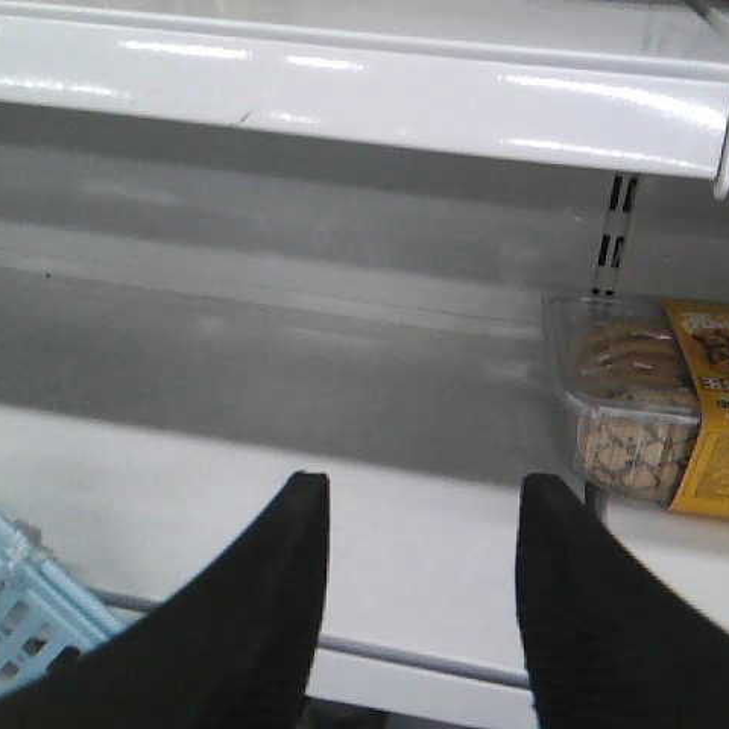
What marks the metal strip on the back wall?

It has pairs of dark vertical slots.

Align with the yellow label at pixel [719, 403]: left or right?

right

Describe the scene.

A gripper with two black fingers faces a mostly empty white shelf. A clear plastic container of brown food sits on the right side. Part of a light blue plastic basket shows at the lower left.

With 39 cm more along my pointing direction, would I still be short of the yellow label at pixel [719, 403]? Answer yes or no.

No.

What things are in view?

White shelves, a packaged food container, a blue basket, black gripper fingers

